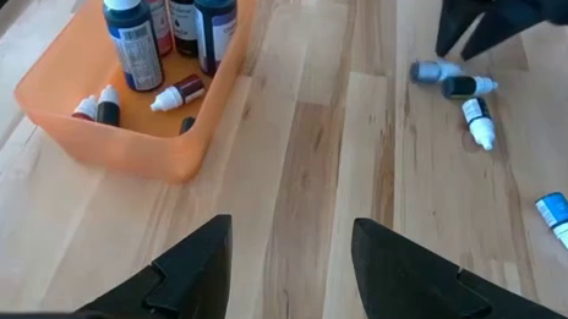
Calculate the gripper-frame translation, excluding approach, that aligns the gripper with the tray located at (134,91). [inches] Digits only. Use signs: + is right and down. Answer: (-5.0, +0.0)
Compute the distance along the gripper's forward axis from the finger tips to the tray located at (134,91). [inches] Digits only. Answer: 10.1
